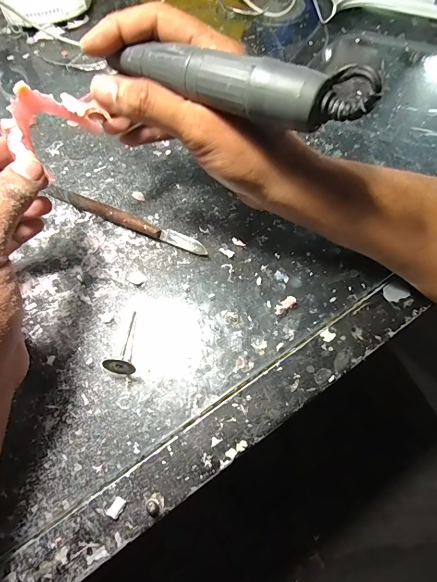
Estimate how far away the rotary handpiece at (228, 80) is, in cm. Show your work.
Edges: (107, 63), (380, 95)
True size across the line of sight ≈ 14.4 cm
Apparent size = √((380 − 107)² + (95 − 63)²) = 275 px
Focal length ≈ 340 px
Distance from the camera = focal length × true size ÷ apparent size = 340 × 14.4 ÷ 275 = 17.8 cm
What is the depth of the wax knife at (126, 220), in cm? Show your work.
Edges: (46, 189), (207, 252)
True size across the line of sight ≈ 14.2 cm
Apparent size = √((207 − 46)² + (252 − 189)²) = 173 px
Distance from the camera = focal length × true size ÷ apparent size = 340 × 14.2 ÷ 173 = 27.9 cm
